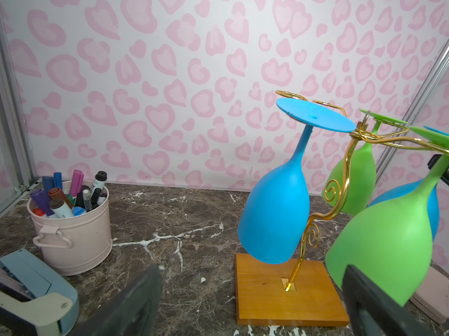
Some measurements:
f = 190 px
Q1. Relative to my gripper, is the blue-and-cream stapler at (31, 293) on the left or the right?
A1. left

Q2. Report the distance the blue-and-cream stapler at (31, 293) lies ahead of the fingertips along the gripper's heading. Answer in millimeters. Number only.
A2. 97

